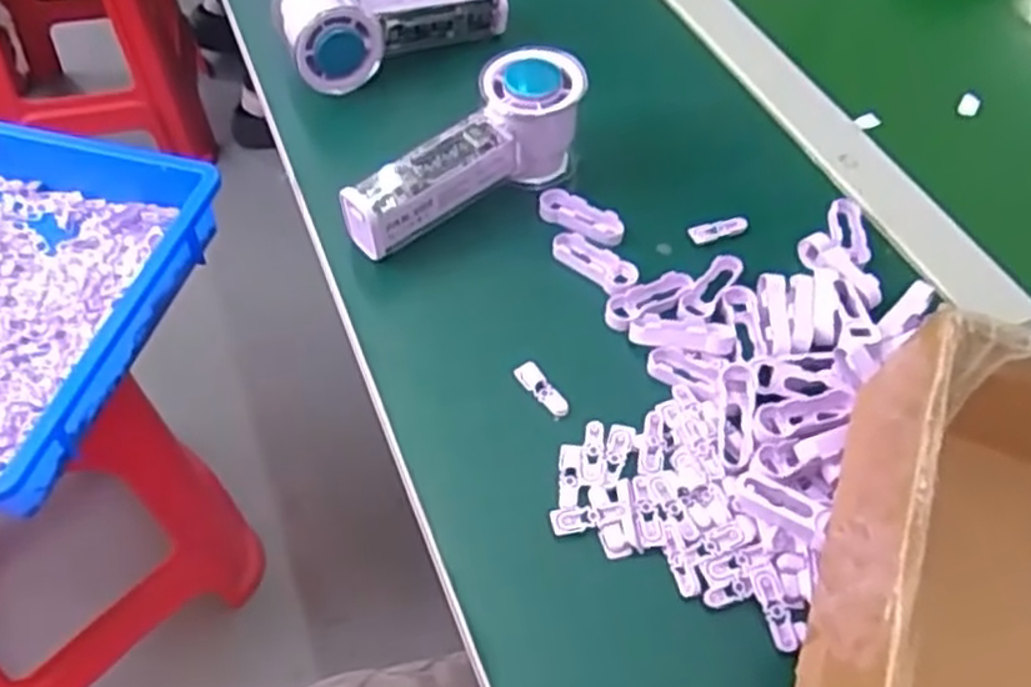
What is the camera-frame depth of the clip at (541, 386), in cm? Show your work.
Edge pixels: (520, 364), (564, 417)
Real size across the view ≈ 3.4 cm
Size in pixels = sqrt((564 - 520)^2 + (417 - 364)^2) = 69 px
Focal length ≈ 870 px
Depth = focal length * real size / size in pixels = 870 * 3.4 / 69 = 42.9 cm
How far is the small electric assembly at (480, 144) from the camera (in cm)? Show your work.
Edge pixels: (339, 197), (589, 84)
Real size across the view ≈ 15.7 cm
Size in pixels = sqrt((589 - 339)^2 + (197 - 84)^2) = 274 px
Depth = focal length * real size / size in pixels = 870 * 15.7 / 274 = 49.9 cm
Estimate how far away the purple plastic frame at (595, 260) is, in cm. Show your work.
Edge pixels: (554, 236), (633, 285)
Real size across the view ≈ 5.2 cm
Size in pixels = sqrt((633 - 554)^2 + (285 - 236)^2) = 93 px
Depth = focal length * real size / size in pixels = 870 * 5.2 / 93 = 48.6 cm
